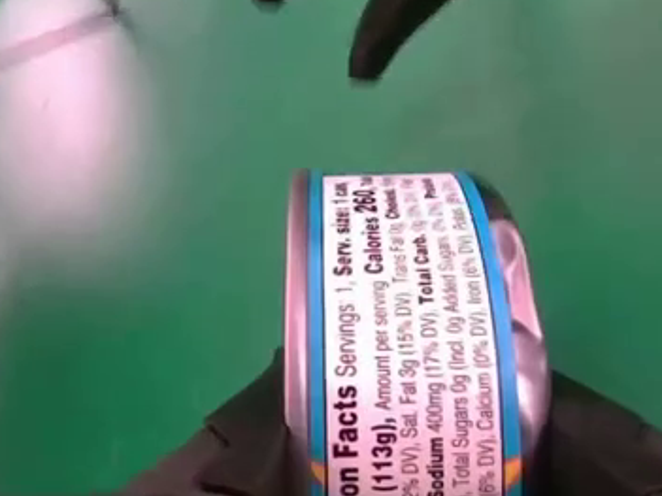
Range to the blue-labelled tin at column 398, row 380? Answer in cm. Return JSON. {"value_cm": 7.7}
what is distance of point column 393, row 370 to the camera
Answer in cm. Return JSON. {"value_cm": 7.8}
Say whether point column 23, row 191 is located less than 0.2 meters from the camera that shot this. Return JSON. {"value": false}
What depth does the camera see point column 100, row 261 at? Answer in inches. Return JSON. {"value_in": 10.2}
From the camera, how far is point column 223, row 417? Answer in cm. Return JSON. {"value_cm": 7.6}
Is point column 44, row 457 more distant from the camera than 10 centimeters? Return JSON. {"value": true}
